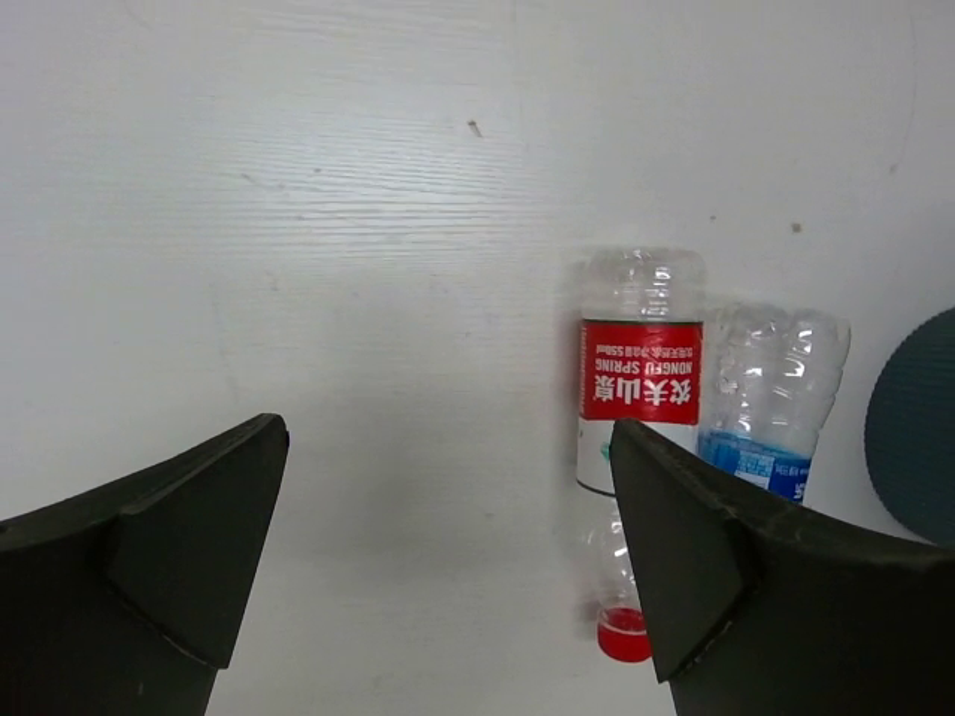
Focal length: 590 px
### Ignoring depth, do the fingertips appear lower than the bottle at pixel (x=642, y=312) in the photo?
Yep

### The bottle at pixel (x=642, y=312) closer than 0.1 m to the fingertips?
Nope

